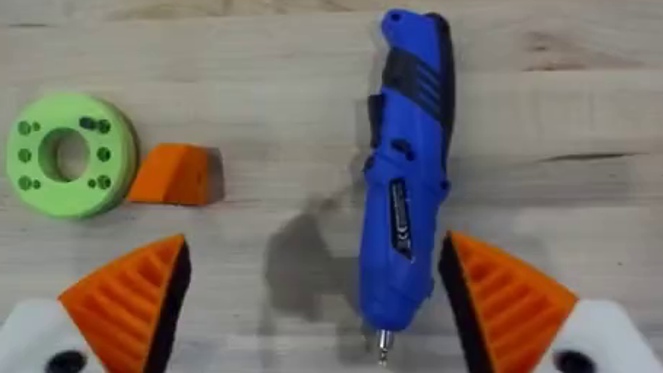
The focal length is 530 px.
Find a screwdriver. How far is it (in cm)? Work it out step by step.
Pixel: (410, 174)
Opposite edges: (397, 330), (417, 13)
Size in the image = √((417 − 397)² + (330 − 13)²) = 318 px
Actual size ≈ 19.8 cm
Distance from the camera = focal length × actual size ÷ size in the image = 530 × 19.8 ÷ 318 = 33.0 cm
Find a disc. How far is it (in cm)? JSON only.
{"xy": [70, 153], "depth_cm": 38.6}
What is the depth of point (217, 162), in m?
0.380
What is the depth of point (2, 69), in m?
0.393
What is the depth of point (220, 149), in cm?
37.9
